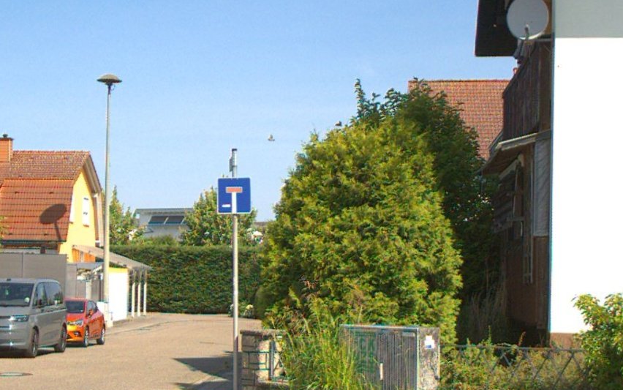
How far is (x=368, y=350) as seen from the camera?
39.5 feet

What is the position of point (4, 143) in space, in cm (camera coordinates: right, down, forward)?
(-1616, -262, 6138)

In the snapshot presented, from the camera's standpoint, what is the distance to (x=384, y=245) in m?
17.2

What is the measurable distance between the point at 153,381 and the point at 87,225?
44.6 metres

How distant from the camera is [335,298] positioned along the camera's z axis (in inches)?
681

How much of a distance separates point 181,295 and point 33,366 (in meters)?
51.1

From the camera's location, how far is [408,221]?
17503mm

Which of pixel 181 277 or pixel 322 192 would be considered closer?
pixel 322 192

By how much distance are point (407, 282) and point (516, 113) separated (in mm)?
4820

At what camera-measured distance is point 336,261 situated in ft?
56.5

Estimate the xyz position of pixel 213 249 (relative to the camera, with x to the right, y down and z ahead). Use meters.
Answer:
(-6.24, 3.29, 75.45)

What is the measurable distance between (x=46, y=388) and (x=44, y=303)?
33.8 feet

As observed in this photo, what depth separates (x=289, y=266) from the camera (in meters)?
17.7

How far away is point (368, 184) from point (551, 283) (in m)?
2.95

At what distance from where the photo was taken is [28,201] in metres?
58.5

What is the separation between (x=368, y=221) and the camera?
17352mm

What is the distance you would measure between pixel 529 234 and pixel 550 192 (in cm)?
81

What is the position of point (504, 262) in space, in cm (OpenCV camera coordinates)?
(349, 118, 2195)

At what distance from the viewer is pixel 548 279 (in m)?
17.4
